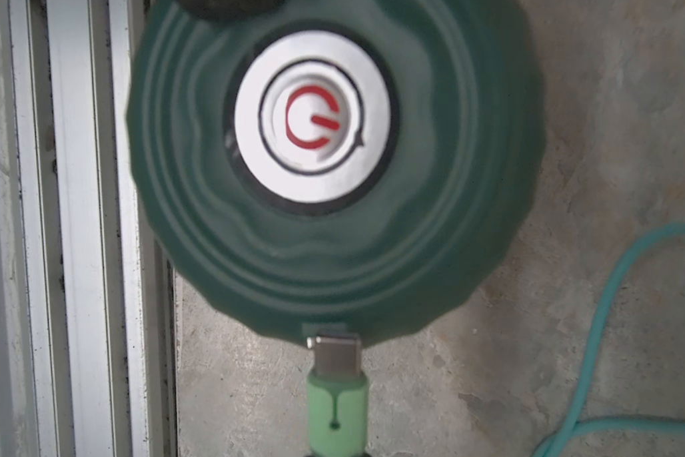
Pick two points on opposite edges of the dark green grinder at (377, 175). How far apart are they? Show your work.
Real size ≈ 5.7 cm
Edges: (265, 14), (464, 301)
Apparent size = √((464 − 265)² + (301 − 14)²) = 349 px
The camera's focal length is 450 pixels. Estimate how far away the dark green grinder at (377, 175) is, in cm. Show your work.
Distance = focal length × real size ÷ apparent size = 450 × 5.7 ÷ 349 = 7.3 cm
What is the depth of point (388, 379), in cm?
19.2
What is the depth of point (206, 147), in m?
0.076
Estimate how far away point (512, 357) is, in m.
0.184
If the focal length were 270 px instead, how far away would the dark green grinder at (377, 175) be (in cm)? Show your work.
Distance = focal length × real size ÷ apparent size = 270 × 5.7 ÷ 349 = 4.4 cm
